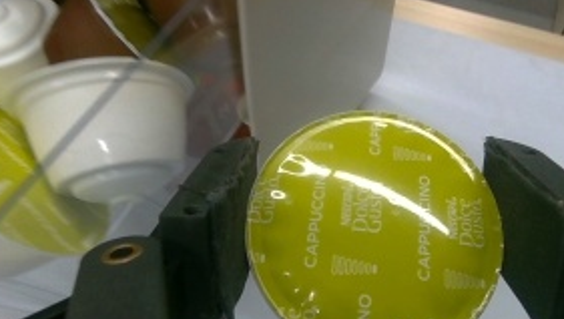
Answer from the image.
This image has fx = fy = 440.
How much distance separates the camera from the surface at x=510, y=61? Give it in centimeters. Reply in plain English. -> The camera is separated from the surface at x=510, y=61 by 34.7 cm.
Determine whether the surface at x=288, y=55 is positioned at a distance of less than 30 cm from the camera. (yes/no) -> Yes
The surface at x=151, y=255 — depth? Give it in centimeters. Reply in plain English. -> Relative to the camera, the surface at x=151, y=255 sits at a depth of 6.7 cm.
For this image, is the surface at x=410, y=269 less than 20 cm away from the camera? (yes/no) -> Yes
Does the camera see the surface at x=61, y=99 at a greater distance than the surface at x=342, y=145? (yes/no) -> Yes
